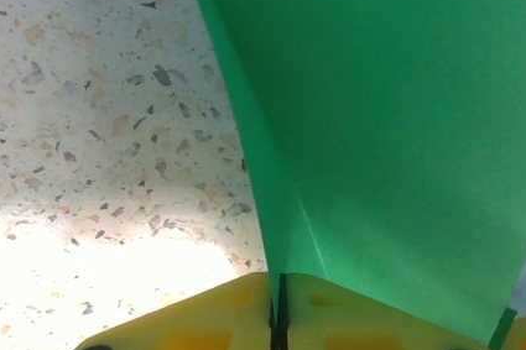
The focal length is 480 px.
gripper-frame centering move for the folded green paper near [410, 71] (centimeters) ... 3.3 right, 2.8 up
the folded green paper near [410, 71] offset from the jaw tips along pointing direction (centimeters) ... 4.8
